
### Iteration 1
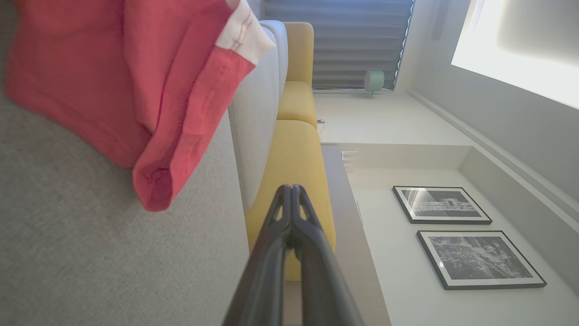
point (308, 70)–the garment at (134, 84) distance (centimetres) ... 289.6
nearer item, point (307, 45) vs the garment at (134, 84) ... garment at (134, 84)
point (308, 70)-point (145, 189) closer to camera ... point (145, 189)

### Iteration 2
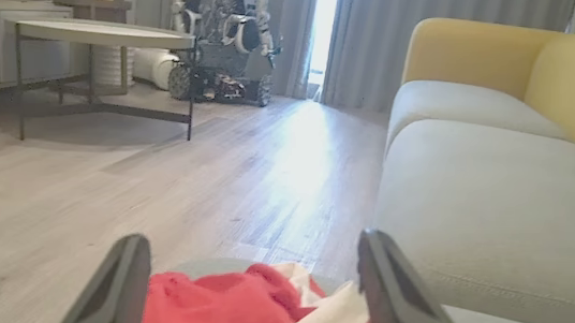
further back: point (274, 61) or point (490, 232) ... point (274, 61)

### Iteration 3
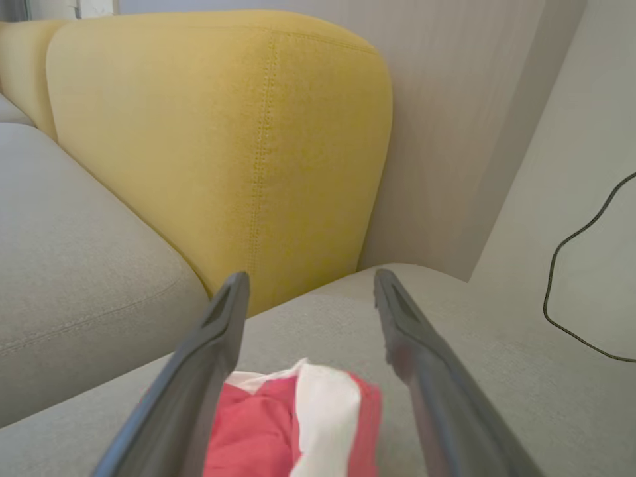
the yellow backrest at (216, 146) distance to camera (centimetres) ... 41.8
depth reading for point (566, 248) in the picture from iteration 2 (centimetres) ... 72.8
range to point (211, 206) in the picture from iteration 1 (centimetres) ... 30.8
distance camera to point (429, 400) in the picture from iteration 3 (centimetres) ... 6.6
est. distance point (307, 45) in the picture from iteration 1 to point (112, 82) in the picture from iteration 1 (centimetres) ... 289.9
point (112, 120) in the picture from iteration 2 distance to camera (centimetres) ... 255.9
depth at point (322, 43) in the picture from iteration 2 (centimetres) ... 388.3
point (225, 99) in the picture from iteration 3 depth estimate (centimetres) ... 39.7
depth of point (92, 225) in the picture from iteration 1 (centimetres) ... 13.5
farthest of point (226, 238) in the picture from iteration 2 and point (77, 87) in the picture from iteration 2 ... point (77, 87) in the picture from iteration 2
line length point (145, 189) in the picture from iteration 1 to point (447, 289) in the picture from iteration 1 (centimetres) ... 159.1
